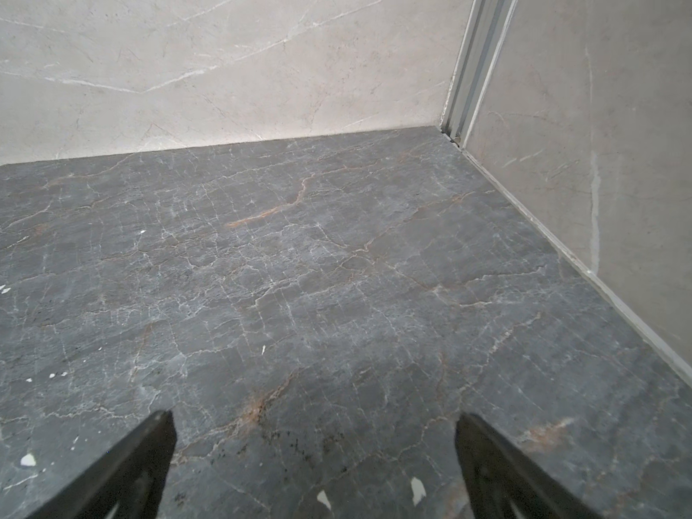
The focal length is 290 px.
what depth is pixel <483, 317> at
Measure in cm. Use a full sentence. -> The camera is separated from pixel <483, 317> by 23.4 centimetres.
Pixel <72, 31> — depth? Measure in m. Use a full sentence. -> The camera is separated from pixel <72, 31> by 0.308 metres.
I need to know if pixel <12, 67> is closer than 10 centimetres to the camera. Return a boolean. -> False
